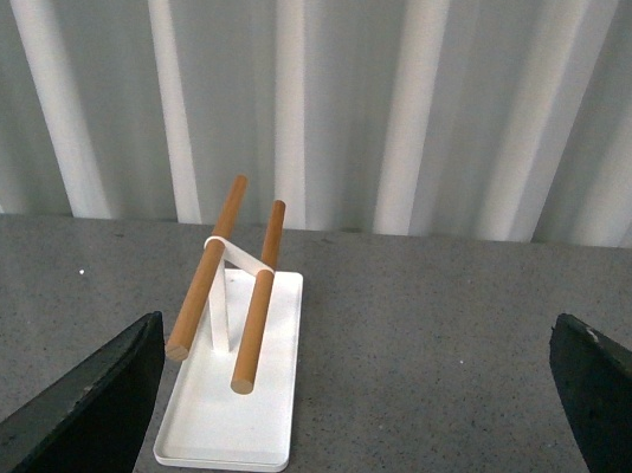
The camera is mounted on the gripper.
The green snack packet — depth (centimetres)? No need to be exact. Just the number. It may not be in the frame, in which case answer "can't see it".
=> can't see it
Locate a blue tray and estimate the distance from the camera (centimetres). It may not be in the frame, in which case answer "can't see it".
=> can't see it
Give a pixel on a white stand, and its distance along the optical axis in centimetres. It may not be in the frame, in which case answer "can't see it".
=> [223, 298], 43 cm
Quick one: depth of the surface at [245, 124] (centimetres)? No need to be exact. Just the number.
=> 64
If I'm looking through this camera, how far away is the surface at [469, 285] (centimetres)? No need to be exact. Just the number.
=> 59
